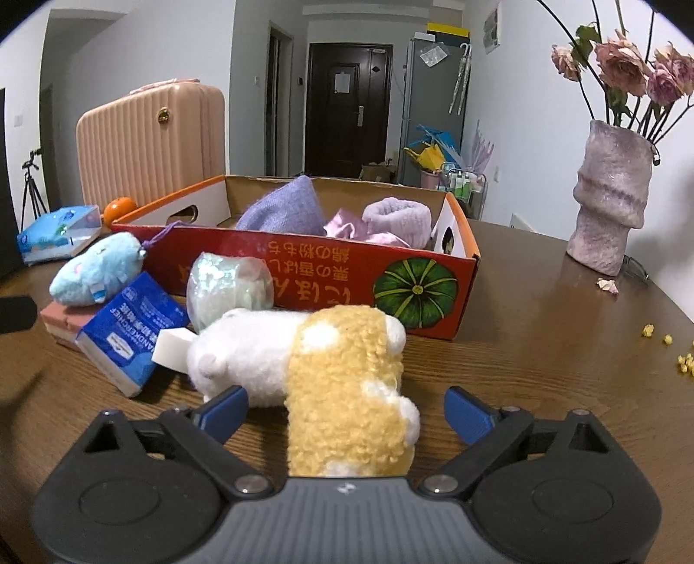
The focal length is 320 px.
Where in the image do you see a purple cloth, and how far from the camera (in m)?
(280, 206), 0.288 m

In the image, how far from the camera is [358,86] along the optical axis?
371.4 centimetres

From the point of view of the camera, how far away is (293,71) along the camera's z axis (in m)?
3.242

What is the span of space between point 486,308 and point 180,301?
281mm

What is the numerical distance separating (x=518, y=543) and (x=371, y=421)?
0.228 feet

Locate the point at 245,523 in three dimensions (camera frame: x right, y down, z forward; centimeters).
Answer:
(-1.7, 3.5, 4.4)

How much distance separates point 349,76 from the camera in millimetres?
3634

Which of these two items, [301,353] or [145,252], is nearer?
[301,353]

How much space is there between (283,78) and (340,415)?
421.0cm

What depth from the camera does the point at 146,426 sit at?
0.248 ft

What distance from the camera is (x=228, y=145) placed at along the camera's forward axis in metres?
2.345

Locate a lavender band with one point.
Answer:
(397,217)

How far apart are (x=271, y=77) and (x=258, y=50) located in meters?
0.535

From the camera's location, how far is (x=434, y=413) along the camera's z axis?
0.183 metres

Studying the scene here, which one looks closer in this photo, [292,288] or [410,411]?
[410,411]

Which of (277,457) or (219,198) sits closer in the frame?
(277,457)

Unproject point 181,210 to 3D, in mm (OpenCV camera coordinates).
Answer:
(-205, -127, 346)

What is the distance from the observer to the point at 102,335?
0.155m

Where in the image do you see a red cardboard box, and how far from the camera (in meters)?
(304,260), 0.224 meters

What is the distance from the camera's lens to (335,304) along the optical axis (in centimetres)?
24.0
